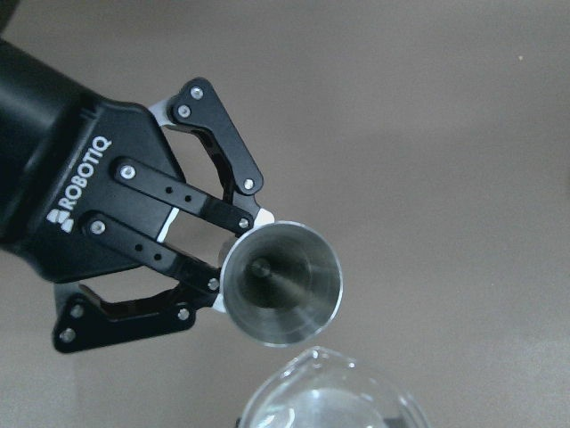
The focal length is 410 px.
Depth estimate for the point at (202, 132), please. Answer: Maybe 0.187 m.
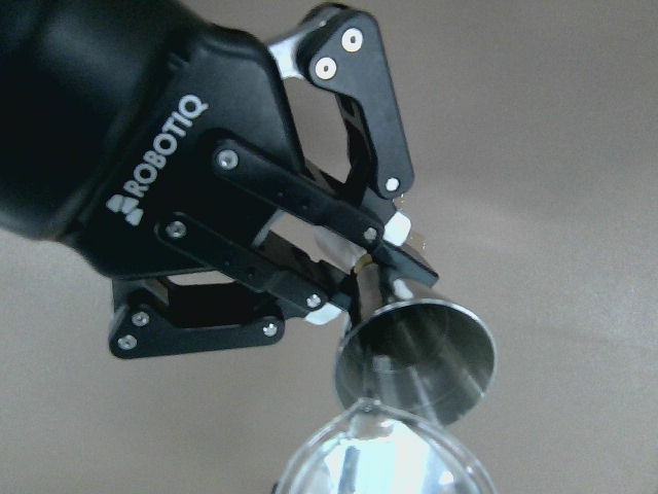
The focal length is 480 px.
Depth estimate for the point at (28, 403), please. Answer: Maybe 0.376 m.
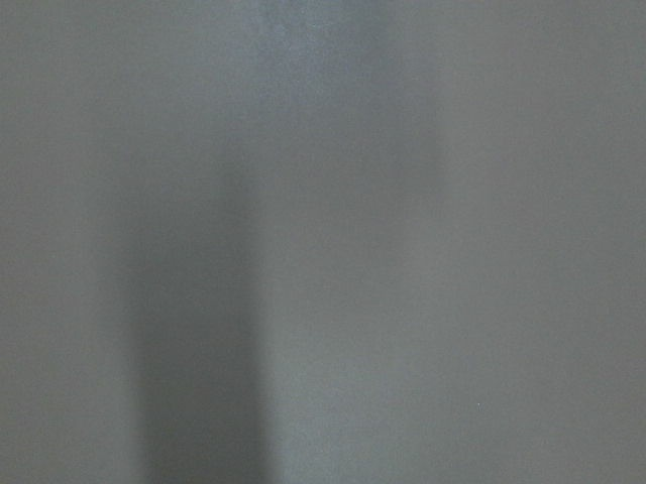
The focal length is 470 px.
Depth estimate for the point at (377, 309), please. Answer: Maybe 0.358 m.
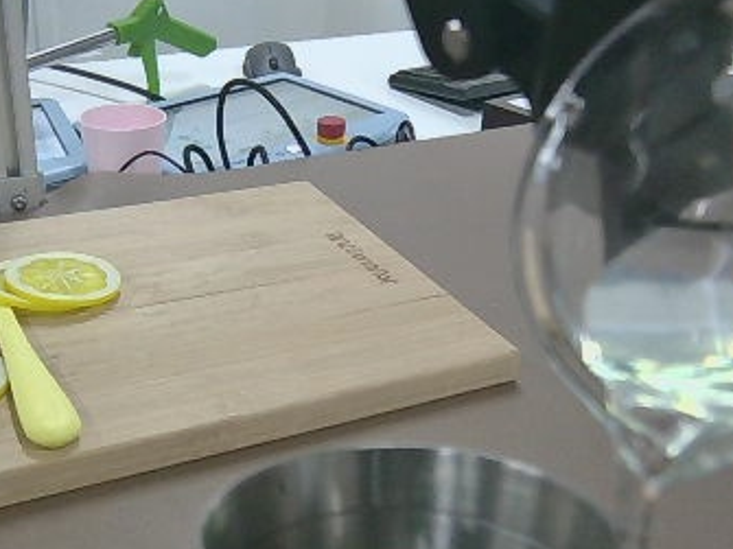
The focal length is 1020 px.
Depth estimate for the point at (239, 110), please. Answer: Maybe 1.103 m.
